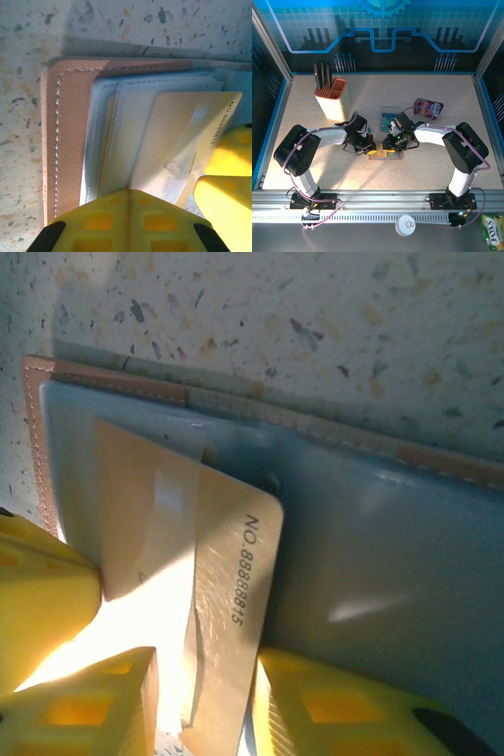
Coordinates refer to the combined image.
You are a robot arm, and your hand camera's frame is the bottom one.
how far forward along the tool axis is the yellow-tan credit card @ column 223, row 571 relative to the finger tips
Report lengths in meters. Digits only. 0.007
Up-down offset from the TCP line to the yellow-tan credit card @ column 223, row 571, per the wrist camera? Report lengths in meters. 0.021 up
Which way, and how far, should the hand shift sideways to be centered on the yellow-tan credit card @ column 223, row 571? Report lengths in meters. 0.004 right
